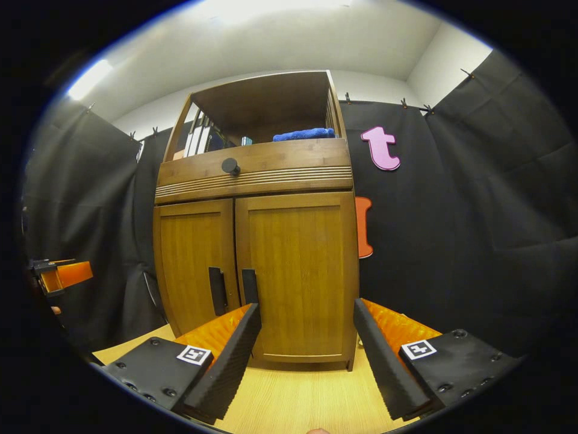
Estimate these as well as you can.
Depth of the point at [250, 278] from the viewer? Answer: 41.1 centimeters.
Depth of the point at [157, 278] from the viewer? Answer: 45.6 centimeters.
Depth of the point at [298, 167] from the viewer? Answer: 45.4 centimeters.
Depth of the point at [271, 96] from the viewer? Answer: 72.5 centimeters.
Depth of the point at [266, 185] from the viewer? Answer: 45.4 centimeters.
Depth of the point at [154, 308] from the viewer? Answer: 77.4 centimeters.
